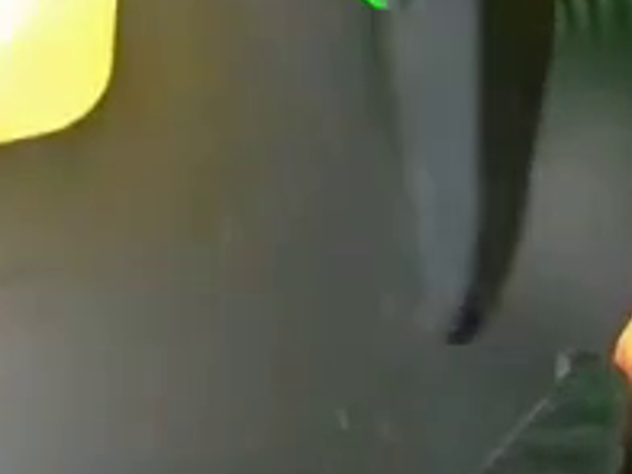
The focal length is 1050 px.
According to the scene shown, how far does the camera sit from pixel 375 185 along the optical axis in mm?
284

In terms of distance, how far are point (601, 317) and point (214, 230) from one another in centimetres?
10.9

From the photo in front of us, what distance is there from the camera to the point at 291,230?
0.288 metres

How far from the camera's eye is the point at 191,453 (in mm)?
270

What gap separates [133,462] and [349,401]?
0.057 metres

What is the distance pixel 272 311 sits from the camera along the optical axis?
27.9cm

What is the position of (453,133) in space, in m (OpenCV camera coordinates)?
(0.015, -0.011, 0.114)

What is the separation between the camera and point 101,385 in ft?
0.944

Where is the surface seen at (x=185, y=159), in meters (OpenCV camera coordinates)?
(-0.035, -0.022, 0.310)

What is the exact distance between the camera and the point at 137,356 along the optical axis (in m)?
0.288

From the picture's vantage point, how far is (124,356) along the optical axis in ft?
0.948

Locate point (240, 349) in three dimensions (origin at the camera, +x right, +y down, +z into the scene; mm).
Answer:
(-18, 29, 278)

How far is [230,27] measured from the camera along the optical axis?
325mm

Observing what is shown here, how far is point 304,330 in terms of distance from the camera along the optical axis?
27.4 centimetres
